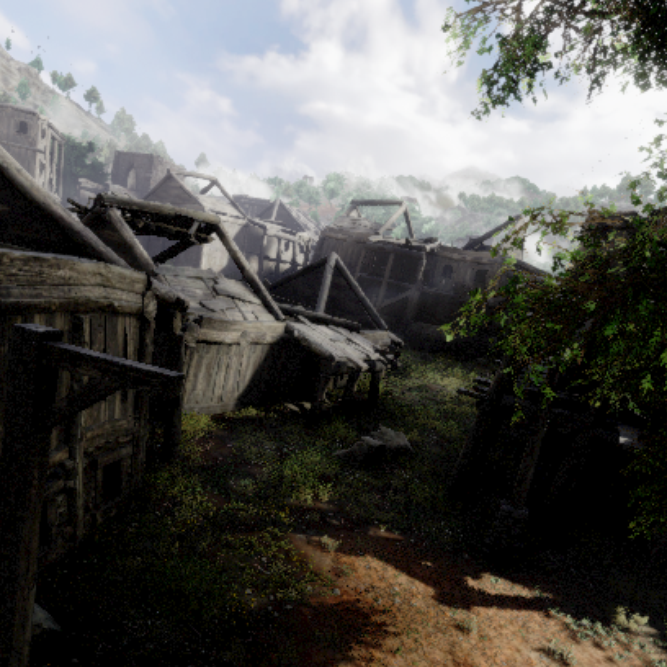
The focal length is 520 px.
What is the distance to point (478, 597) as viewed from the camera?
400 inches

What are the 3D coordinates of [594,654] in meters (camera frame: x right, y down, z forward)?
(4.62, 5.70, 9.11)

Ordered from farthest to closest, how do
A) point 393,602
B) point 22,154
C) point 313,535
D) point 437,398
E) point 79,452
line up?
point 22,154, point 437,398, point 313,535, point 393,602, point 79,452

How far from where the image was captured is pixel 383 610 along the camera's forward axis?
9018 millimetres

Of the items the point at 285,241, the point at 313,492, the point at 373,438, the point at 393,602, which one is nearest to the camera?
the point at 393,602

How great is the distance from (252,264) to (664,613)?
4253cm

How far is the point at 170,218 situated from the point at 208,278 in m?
3.20

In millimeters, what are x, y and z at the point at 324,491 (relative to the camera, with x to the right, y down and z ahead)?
(-226, 3979, 12868)

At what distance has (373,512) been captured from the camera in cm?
1277

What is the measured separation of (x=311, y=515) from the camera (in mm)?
11730

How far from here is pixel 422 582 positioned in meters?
10.2

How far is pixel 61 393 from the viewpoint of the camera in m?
8.00

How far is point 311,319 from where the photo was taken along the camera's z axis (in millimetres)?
23279

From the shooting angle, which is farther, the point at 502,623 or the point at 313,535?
the point at 313,535

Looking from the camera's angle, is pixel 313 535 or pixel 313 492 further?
pixel 313 492

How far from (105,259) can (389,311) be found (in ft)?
105

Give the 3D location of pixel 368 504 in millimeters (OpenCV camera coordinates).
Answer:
(910, 4427, 13267)

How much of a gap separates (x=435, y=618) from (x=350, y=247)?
35704mm

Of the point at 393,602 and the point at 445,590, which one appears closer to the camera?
the point at 393,602

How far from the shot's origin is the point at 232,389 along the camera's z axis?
18099mm

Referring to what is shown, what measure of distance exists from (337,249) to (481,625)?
36.3 metres

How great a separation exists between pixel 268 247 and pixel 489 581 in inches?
1691

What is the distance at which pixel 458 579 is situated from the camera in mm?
10610
